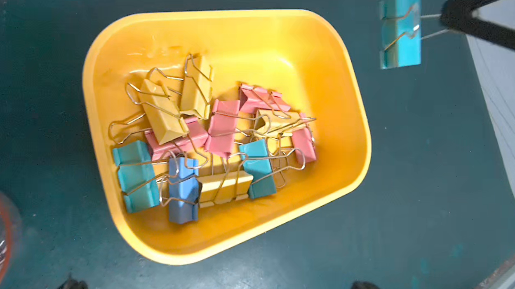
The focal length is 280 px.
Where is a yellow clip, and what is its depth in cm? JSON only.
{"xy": [196, 86], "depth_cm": 24.9}
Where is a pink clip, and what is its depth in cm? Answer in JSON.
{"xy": [257, 98], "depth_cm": 28.0}
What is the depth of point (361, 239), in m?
0.333
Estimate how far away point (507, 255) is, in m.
0.458
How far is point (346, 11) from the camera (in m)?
0.382
